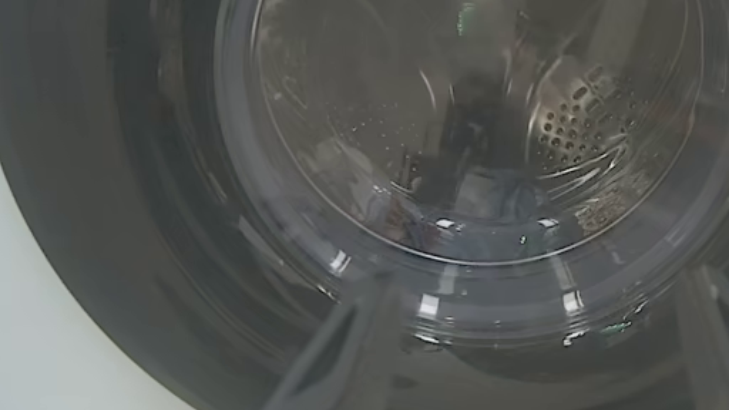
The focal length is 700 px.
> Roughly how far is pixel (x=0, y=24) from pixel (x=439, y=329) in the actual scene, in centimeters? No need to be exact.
26 cm
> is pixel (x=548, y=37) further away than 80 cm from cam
no
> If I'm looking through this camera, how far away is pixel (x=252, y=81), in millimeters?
386 mm
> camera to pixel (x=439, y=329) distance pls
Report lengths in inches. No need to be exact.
17 in
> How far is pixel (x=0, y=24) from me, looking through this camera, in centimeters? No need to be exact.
34 cm
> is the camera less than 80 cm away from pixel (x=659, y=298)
yes
